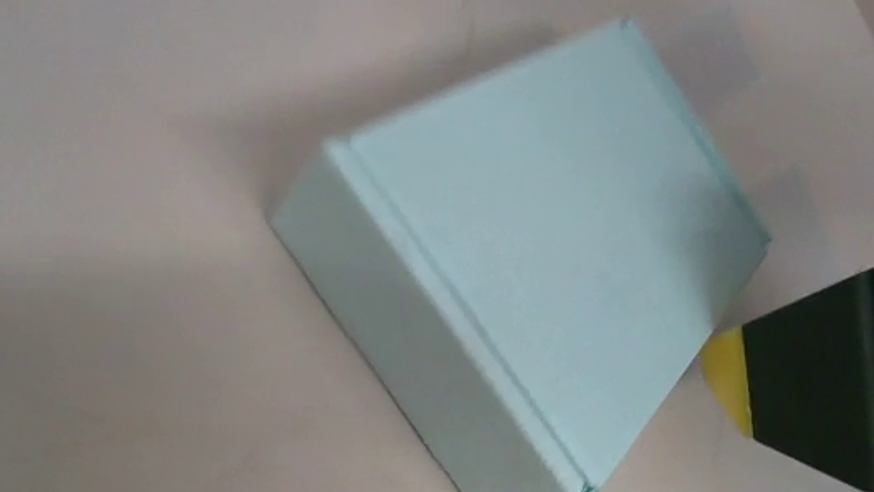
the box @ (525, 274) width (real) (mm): 101
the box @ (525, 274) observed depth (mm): 163
